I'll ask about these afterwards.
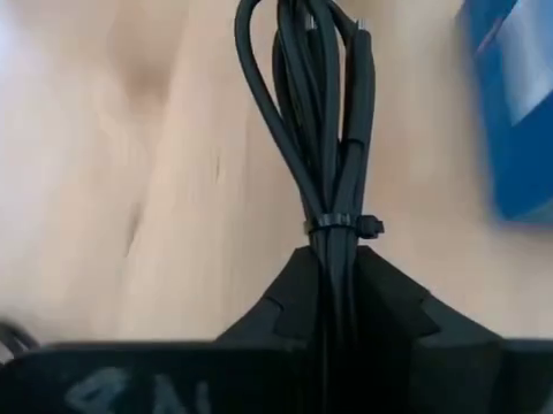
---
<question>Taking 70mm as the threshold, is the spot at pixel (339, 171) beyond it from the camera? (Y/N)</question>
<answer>Y</answer>
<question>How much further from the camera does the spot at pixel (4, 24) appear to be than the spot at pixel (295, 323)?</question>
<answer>172mm</answer>
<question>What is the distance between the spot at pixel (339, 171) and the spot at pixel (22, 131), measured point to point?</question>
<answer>187mm</answer>
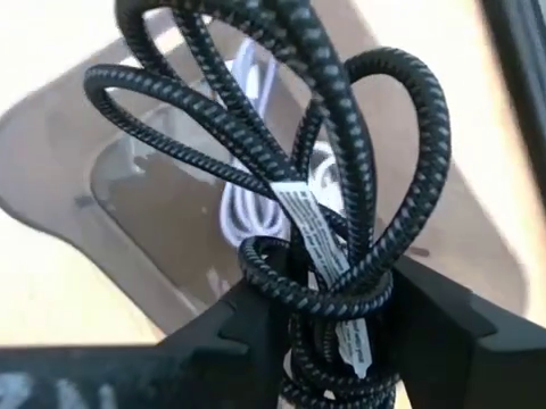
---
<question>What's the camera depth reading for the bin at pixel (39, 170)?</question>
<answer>181mm</answer>
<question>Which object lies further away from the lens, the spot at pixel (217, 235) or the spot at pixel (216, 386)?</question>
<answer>the spot at pixel (217, 235)</answer>
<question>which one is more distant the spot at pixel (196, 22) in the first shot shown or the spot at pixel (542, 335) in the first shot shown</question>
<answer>the spot at pixel (196, 22) in the first shot shown</answer>
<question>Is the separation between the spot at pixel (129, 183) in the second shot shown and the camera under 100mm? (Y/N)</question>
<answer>N</answer>
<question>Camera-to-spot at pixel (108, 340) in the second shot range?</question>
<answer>191mm</answer>
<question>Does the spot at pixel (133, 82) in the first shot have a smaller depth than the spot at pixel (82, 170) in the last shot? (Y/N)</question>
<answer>N</answer>
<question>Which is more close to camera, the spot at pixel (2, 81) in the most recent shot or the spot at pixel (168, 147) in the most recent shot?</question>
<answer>the spot at pixel (168, 147) in the most recent shot</answer>
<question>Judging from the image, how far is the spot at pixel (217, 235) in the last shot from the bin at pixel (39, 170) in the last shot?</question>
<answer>89mm</answer>
